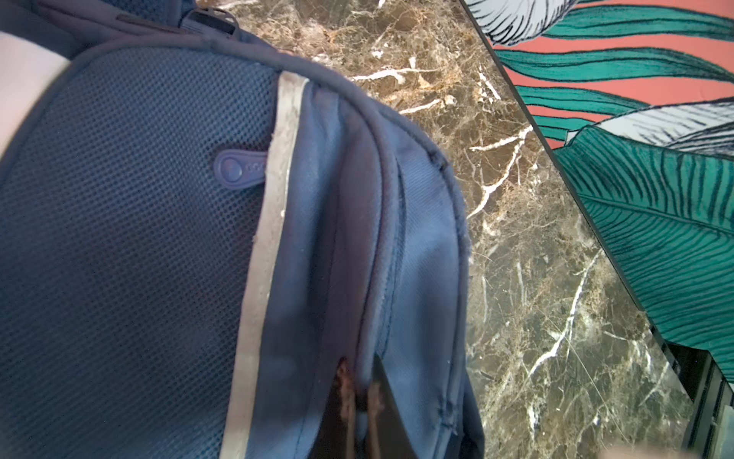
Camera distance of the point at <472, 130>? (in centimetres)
The camera is 29.9 cm from the point at <472, 130>.

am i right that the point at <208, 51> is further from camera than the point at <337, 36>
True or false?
False.

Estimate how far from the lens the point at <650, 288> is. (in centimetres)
The depth is 37.5 cm.

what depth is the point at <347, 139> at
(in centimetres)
The camera is 9.2 cm from the point at <347, 139>.

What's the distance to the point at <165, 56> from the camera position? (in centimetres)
Approximately 9.9 cm.

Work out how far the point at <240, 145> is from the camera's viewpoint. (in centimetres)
About 9.3 cm from the camera.

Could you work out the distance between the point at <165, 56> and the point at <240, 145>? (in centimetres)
Best guess: 4.8 cm.

